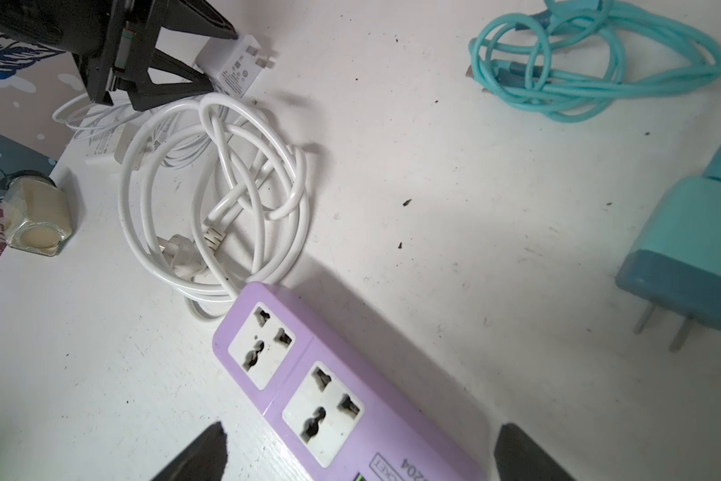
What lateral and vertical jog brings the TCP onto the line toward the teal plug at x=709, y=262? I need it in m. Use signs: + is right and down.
0.129, -0.039
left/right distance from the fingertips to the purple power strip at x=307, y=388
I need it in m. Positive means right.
-0.029
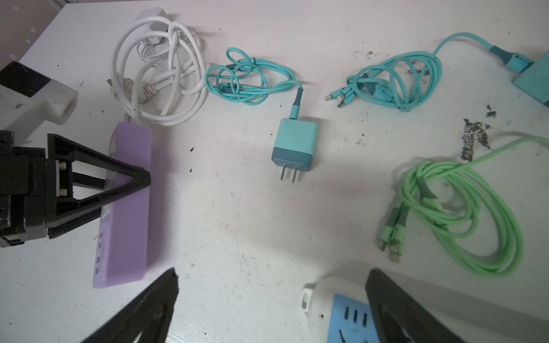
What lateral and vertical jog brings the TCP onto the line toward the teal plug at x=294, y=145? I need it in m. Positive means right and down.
0.021, -0.020
